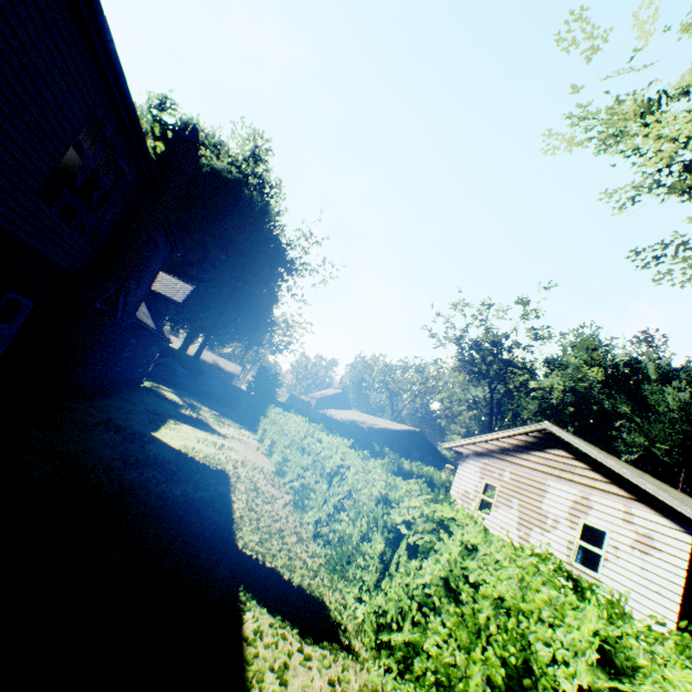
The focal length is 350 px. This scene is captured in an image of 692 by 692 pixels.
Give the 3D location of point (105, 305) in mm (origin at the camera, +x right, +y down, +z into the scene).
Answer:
(-6748, -1136, 9869)

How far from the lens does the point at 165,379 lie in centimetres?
3296

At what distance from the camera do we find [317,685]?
427cm

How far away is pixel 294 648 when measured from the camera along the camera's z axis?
187 inches

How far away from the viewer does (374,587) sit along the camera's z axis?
6.14m

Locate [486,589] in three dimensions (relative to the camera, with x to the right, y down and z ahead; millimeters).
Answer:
(1672, 2897, 4212)

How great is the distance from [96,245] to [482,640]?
11221 mm

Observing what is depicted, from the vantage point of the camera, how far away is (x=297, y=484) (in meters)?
11.9

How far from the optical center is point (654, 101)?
6.42m

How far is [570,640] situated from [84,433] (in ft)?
34.1

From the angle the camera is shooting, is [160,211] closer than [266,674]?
No

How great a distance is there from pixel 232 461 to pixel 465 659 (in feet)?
35.7

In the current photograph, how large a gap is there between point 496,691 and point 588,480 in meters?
11.9

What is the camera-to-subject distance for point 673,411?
5547 centimetres

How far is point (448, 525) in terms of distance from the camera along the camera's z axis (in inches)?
224

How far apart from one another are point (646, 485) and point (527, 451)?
509cm

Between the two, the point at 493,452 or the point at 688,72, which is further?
the point at 493,452

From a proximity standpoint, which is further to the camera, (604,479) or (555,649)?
(604,479)

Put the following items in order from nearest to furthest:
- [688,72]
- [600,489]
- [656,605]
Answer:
[688,72] < [656,605] < [600,489]

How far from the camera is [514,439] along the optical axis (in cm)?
1702

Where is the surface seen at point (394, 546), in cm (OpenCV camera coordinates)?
(95, 401, 707)

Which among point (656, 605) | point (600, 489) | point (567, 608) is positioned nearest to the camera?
point (567, 608)

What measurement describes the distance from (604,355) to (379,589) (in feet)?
236
